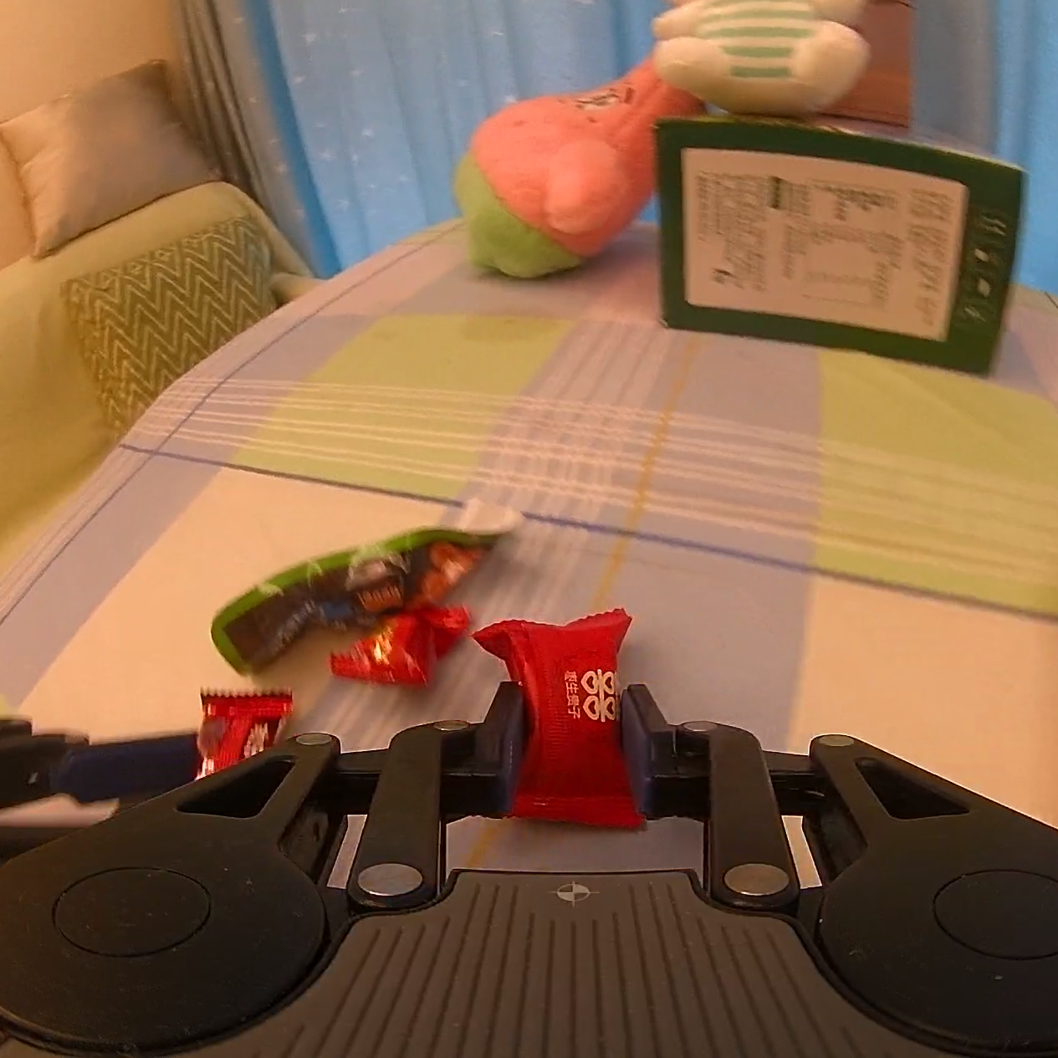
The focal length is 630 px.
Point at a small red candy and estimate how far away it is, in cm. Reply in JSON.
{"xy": [399, 649], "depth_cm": 18.3}
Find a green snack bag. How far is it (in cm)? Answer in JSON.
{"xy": [347, 595], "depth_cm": 19.9}
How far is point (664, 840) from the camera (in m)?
0.15
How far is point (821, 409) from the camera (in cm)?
28.4
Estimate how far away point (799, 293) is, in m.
0.31
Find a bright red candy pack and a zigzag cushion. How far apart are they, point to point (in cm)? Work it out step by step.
Bright red candy pack: at (578, 714), depth ≈ 13.7 cm
Zigzag cushion: at (163, 304), depth ≈ 87.4 cm
Offset in the image plane ≈ 85.6 cm
Depth offset = 87.4 − 13.7 = 73.7 cm
Total distance = √(offset in the image plane² + depth offset²) = √(85.6² + 73.7²) = 113.0 cm
